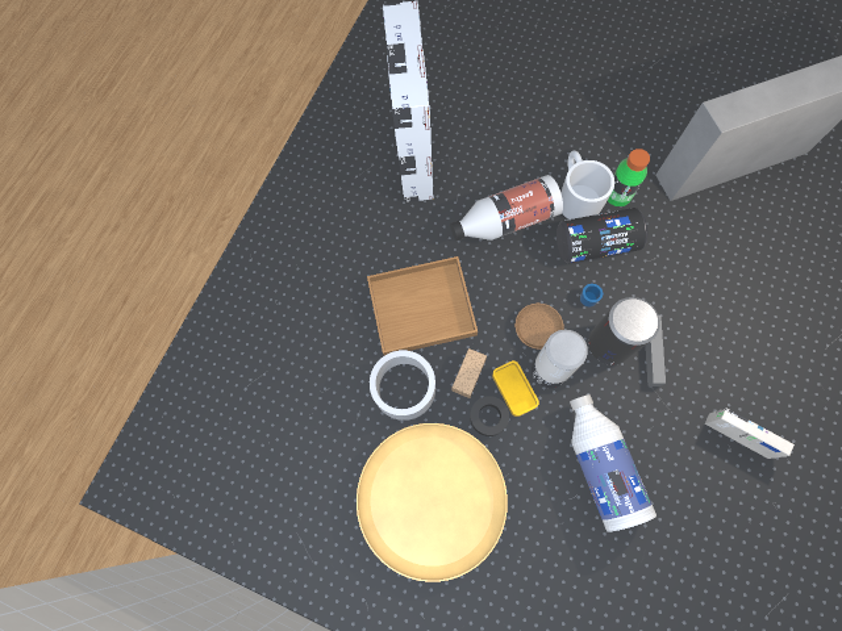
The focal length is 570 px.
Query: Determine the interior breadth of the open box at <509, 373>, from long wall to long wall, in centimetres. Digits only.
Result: 3.6
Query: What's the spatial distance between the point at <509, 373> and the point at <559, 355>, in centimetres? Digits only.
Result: 14.0
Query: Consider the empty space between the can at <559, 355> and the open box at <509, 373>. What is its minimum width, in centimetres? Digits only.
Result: 1.2
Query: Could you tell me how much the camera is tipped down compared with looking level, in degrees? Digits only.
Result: 72
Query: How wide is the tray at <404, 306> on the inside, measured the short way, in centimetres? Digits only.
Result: 12.0
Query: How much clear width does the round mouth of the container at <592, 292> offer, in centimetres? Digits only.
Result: 2.3
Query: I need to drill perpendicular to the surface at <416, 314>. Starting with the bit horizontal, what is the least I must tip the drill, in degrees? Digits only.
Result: 90
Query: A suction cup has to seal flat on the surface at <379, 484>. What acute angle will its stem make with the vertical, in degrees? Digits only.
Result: 1
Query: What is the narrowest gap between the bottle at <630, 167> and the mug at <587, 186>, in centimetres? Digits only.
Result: 0.8
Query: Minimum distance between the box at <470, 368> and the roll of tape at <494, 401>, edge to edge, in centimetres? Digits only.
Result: 1.1
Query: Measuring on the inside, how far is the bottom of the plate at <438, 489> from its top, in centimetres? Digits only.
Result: 1.8
